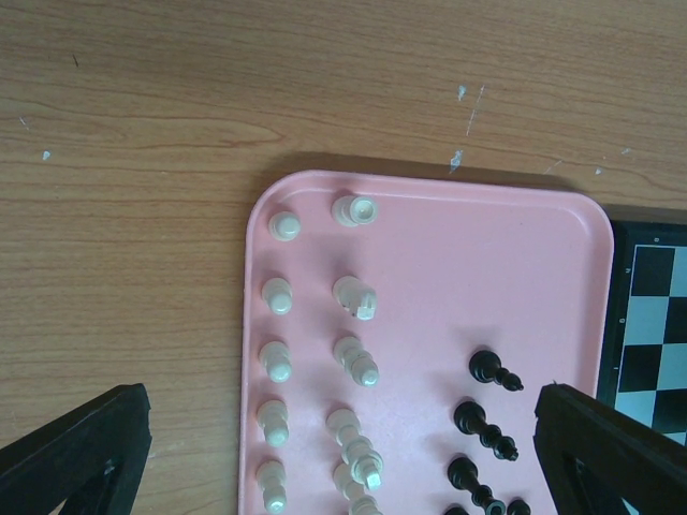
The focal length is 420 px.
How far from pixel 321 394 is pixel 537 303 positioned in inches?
5.67

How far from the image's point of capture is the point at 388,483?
249 mm

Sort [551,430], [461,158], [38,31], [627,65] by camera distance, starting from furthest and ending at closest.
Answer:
[627,65], [461,158], [38,31], [551,430]

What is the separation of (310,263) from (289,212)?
0.105 feet

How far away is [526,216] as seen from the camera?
0.824 ft

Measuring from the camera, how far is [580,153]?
0.259 metres

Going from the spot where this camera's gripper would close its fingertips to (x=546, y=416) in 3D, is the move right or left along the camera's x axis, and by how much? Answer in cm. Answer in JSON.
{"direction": "right", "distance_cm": 4.5}

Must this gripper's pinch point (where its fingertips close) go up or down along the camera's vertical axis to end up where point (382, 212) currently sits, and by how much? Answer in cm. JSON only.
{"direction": "up", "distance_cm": 6.0}

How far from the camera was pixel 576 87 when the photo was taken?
25.3 centimetres

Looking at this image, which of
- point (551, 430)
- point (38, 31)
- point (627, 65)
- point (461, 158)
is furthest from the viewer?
point (627, 65)

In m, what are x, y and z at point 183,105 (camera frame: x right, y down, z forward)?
(-0.076, -0.074, 0.202)

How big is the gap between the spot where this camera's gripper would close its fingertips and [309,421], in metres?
0.149

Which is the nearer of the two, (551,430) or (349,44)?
(551,430)

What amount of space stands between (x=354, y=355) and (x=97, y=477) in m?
0.144

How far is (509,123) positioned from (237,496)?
25.8cm

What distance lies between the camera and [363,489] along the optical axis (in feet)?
0.738

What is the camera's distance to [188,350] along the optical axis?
0.215 m

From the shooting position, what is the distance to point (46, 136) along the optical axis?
18.9cm

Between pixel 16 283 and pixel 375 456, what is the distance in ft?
0.609

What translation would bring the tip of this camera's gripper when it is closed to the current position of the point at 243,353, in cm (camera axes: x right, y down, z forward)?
(-4.9, 1.2, 11.4)

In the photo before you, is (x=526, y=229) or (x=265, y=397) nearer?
(x=265, y=397)

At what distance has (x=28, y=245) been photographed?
0.192 m

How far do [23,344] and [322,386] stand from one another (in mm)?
148

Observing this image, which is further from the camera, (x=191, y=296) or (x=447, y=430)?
(x=447, y=430)

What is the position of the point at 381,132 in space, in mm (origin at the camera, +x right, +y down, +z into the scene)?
(23, -69, 227)

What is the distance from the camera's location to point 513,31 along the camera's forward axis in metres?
0.239

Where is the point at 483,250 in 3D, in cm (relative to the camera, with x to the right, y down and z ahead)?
(8.5, -0.5, 24.7)
